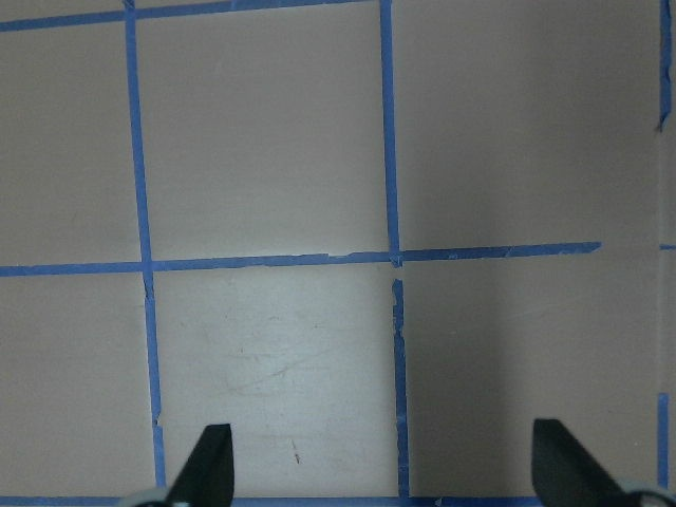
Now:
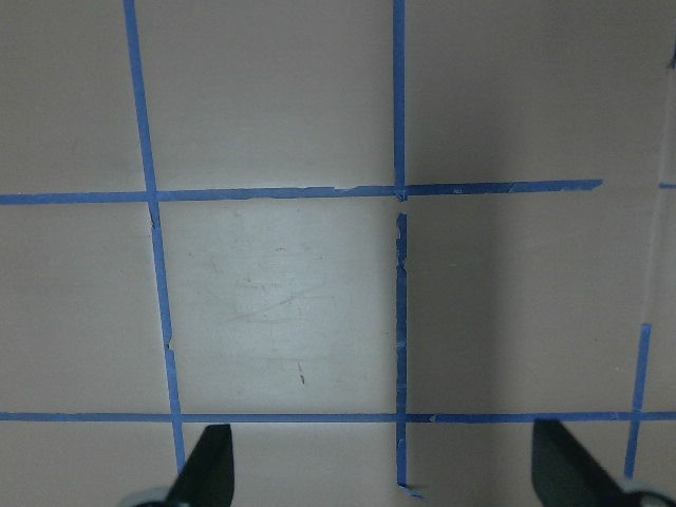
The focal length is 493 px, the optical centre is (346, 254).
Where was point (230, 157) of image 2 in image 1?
[225, 226]
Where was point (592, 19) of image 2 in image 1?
[575, 88]
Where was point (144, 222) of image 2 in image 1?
[137, 292]
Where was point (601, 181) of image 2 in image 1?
[600, 243]
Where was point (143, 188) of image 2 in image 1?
[138, 258]
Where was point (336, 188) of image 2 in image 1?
[330, 255]
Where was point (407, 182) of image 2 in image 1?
[401, 248]
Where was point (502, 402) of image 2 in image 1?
[513, 484]
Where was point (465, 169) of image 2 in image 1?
[459, 234]
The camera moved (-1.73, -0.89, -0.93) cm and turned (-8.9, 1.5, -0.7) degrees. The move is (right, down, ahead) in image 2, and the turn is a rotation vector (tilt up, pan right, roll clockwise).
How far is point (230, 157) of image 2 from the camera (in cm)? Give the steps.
Same point in image 1: (225, 226)
Lens distortion: small
With the camera's turn undone = (225, 226) rotated by (8.9, -1.5, 0.7) degrees = (209, 146)
Parallax in x = 209 - 230 = -21 px
Pixels from centre = 209 - 346 = -137 px
Depth = (focal length × move right - pixels from centre × move ahead) / parallax = (493 × (-1.73) - (-137) × (-0.93)) / (-21) = (-852.89 - 127.41) / (-21) = -980.3 / (-21) = 46.7 cm
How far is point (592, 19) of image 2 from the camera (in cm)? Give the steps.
Same point in image 1: (575, 88)
Lens distortion: small
With the camera's turn undone = (575, 88) rotated by (8.9, -1.5, 0.7) degrees = (577, 3)
Parallax in y = 3 - 19 = -16 px
Pixels from centre = 3 - 254 = -251 px
Depth = (focal length × move down - pixels from centre × move ahead) / parallax = (493 × (-0.89) - (-251) × (-0.93)) / (-16) = (-438.77 - 233.43) / (-16) = -672.2 / (-16) = 42.0 cm
